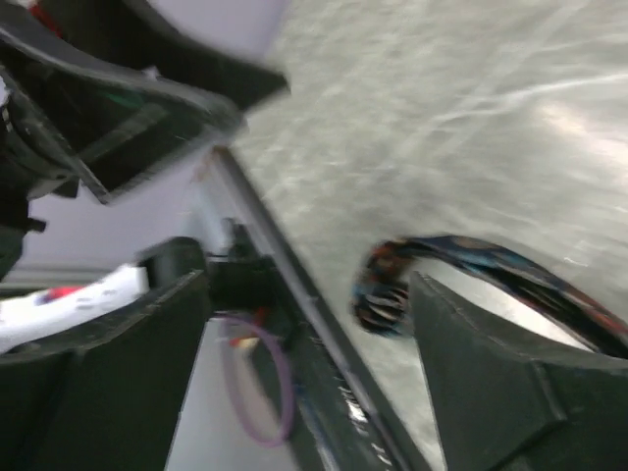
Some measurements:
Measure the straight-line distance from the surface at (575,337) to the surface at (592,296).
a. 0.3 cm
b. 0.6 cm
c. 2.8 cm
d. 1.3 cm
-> c. 2.8 cm
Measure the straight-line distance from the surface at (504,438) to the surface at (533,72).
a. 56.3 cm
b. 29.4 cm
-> b. 29.4 cm
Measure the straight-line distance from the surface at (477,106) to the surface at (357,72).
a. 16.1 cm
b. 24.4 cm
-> a. 16.1 cm
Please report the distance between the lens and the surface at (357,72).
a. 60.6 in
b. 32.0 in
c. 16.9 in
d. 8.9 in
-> c. 16.9 in
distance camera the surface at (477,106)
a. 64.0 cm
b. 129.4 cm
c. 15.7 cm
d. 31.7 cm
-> d. 31.7 cm
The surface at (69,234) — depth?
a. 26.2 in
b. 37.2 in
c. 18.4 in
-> a. 26.2 in
